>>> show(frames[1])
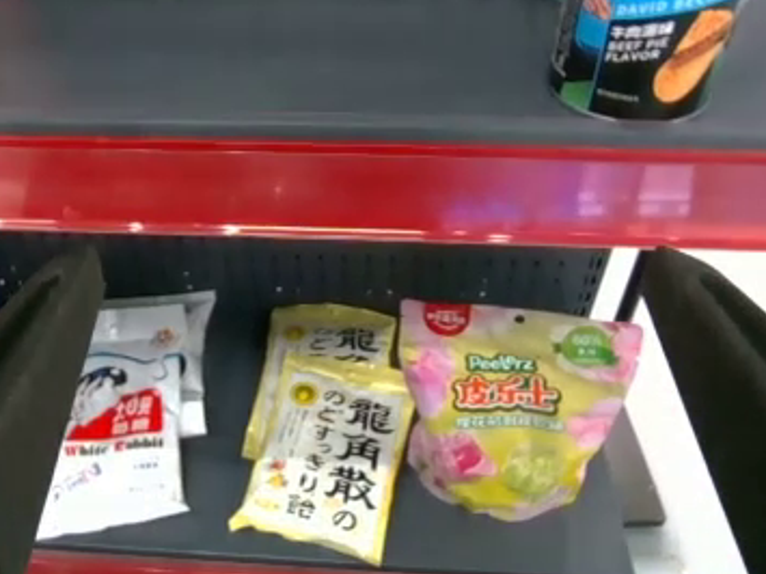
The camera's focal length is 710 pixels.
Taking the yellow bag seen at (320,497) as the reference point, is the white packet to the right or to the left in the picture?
left

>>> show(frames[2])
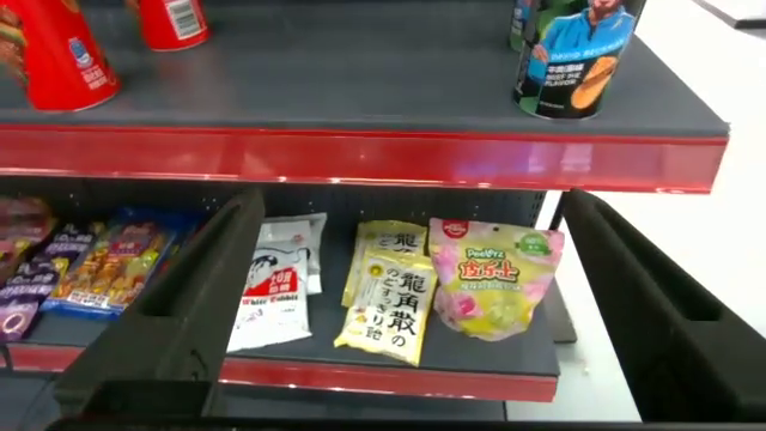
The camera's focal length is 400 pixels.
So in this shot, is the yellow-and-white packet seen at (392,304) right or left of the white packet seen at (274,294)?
right

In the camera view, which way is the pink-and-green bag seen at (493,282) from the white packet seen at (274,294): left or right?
right

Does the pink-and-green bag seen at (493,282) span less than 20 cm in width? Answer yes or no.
Yes.

